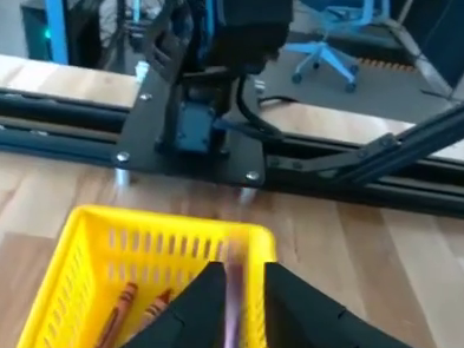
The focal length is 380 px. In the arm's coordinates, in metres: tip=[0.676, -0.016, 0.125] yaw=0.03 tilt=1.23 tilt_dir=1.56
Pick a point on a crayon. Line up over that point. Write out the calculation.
Crayon: pixel (119, 312)
Where the gripper would land: below the image
Offset right in the image ~ -0.052 m
Offset up in the image ~ 0.066 m
Image right, in the arm's axes = (cos(yaw), sin(yaw)) = (cos(0.03), sin(0.03)) = (1.000, 0.030)
Image up, in the arm's axes = (-sin(yaw), cos(yaw)) = (-0.030, 1.000)
Move = offset right * image right + offset up * image up = -0.052 * (1.000, 0.030) + 0.066 * (-0.030, 1.000) = (-0.054, 0.064) m
Target = tip + move = (0.676, -0.016) + (-0.054, 0.064) = (0.622, 0.048) m
Length of the move = sqrt((-0.054)**2 + 0.064**2) = 0.084 m
Lined up to begin with (within 0.02 m)? 0.084 >= 0.02, so no
